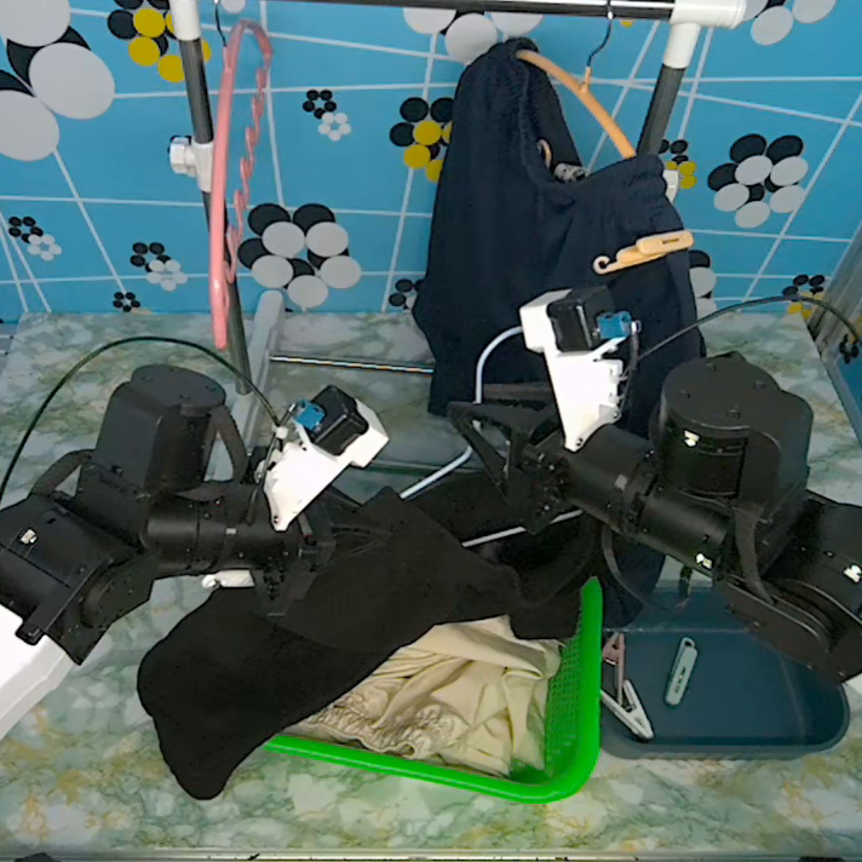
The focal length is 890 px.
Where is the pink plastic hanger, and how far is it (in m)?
(219, 283), 0.709 m
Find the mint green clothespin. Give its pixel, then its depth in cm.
(683, 672), 89.0 cm
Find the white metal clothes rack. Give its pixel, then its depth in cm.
(252, 315), 119.1 cm
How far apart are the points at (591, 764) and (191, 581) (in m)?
0.411
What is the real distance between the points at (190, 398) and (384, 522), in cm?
18.8
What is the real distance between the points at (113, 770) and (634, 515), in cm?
59.5
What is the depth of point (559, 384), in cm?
53.0
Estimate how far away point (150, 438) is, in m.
0.488
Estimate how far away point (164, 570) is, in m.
0.547
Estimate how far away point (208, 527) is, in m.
0.551
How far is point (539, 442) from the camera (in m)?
0.542
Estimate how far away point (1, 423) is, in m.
1.132
